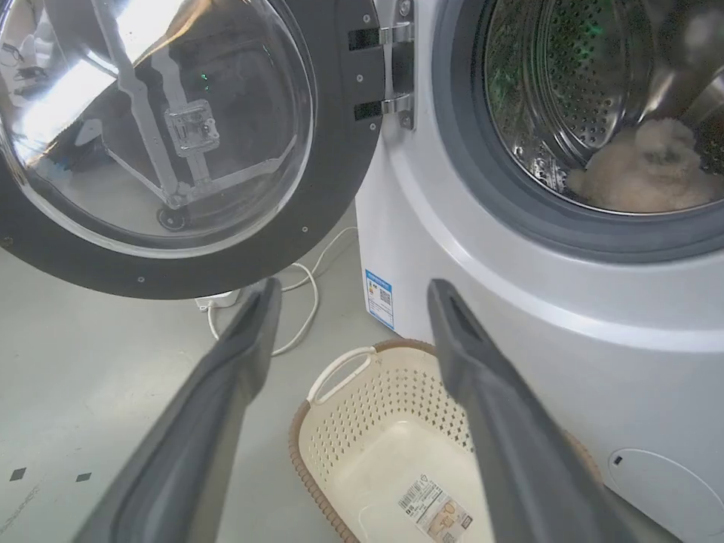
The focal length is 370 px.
(1) Is the separation between the spot at (679, 436) and the camera under 27 cm?
Solution: nope
(2) How far away from the viewer does the spot at (0, 363) sit?
Solution: 74.6 cm
(3) If I'm looking through this camera, how far away is the spot at (89, 215)?
Solution: 36.3 cm
(4) How far would I have to move to get from the spot at (0, 363) to the spot at (663, 403) in a straight line?
Solution: 115.8 cm
